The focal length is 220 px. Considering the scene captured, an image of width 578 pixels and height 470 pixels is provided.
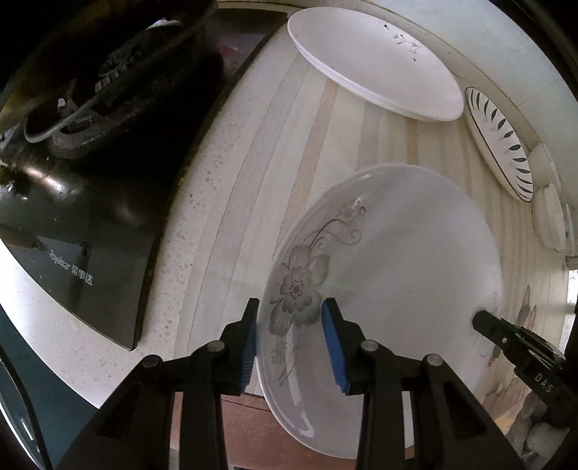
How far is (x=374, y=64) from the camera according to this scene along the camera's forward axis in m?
0.20

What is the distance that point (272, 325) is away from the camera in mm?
109

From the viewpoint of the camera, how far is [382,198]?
12.4 cm

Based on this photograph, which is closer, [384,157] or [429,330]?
[429,330]

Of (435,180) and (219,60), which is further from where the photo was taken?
(219,60)

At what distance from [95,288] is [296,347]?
0.17m

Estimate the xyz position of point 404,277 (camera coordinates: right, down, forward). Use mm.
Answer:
(89, 24, 152)

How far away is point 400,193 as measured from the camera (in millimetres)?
125

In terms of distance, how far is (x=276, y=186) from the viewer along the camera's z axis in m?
0.17

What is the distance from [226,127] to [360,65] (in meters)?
0.19

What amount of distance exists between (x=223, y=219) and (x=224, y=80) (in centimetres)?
14.6

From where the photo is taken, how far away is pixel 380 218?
0.439 ft

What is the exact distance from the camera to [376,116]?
0.19m

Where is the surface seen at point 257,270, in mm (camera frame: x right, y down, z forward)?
(-21, 17, 161)

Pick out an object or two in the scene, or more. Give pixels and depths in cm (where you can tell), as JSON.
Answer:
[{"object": "plain white plate", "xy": [372, 62], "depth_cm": 20.5}, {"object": "black gas stove", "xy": [90, 127]}]

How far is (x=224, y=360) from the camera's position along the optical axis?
0.07 m

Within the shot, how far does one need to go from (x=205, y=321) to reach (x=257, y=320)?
0.07 metres

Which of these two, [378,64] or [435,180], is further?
[378,64]
